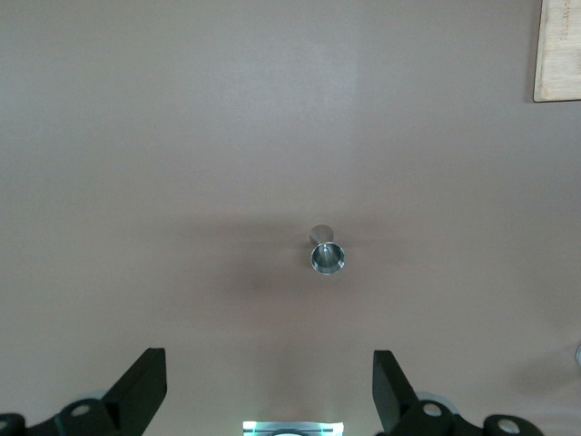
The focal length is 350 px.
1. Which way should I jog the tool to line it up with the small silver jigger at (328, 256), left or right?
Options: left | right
right
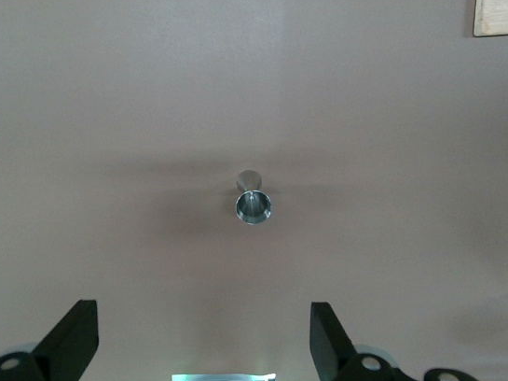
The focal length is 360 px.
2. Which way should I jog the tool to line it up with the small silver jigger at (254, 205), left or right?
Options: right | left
right
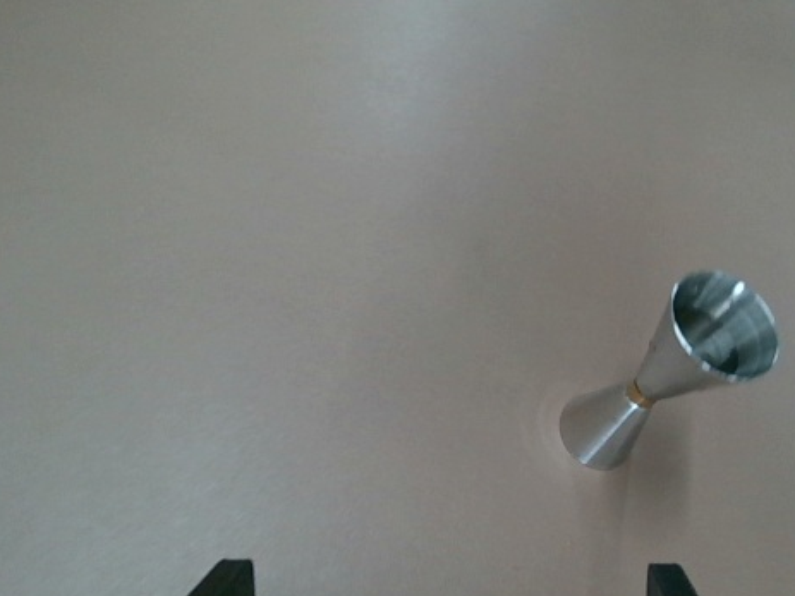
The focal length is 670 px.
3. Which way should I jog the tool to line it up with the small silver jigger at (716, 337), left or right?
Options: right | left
right
